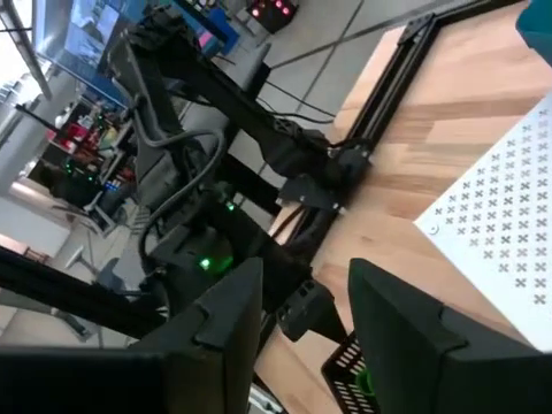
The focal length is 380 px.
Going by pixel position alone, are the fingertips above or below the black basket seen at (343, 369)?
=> Above.
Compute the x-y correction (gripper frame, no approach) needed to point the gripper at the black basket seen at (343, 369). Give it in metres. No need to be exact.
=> 0.07 metres right / 0.28 metres down.
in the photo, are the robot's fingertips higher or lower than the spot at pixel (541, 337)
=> Higher.
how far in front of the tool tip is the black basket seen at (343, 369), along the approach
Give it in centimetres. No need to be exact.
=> 25 centimetres.
